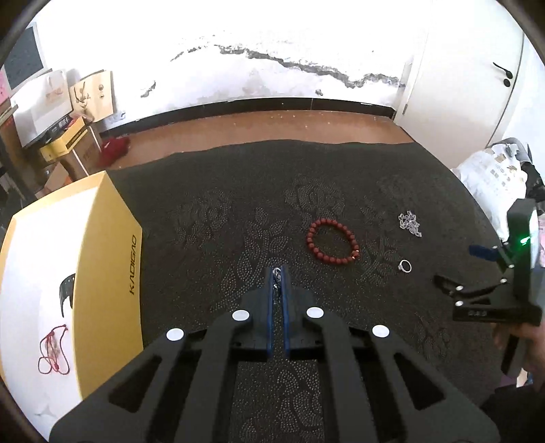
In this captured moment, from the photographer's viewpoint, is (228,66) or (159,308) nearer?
(159,308)

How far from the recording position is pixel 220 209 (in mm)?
272

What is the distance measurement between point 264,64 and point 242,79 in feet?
0.606

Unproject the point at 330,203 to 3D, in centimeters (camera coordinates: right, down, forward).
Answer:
(8.1, -2.5, 28.7)

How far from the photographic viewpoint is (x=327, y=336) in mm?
64

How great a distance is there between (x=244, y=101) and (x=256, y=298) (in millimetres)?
1484

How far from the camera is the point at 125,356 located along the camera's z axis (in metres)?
0.119

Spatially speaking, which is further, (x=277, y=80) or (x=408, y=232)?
(x=277, y=80)

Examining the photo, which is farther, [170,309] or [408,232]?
[408,232]

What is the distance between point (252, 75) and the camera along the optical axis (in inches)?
44.98

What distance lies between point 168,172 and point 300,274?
264 millimetres

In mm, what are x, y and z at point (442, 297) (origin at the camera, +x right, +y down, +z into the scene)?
(232, 105, 201)

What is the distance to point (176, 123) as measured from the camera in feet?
4.173

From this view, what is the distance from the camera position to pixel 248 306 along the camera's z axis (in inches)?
3.46

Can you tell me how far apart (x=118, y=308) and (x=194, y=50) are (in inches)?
55.42

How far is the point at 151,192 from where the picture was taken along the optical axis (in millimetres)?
288

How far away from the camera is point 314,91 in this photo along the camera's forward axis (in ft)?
4.276

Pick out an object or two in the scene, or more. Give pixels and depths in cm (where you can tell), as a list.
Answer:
- red cord (51, 354)
- yellow box (102, 259): 13.6 cm
